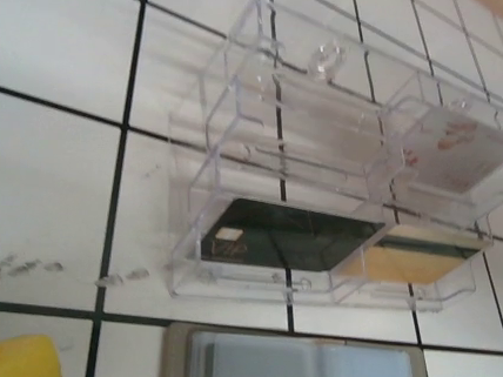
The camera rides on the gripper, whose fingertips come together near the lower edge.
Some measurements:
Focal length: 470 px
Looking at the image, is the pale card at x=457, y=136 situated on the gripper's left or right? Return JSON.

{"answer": "right"}

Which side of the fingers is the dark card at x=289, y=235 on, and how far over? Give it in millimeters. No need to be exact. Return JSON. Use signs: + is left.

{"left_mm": -2}

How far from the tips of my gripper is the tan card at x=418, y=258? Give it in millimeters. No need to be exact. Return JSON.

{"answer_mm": 208}

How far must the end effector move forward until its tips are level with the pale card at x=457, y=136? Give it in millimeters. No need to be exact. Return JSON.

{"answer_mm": 180}

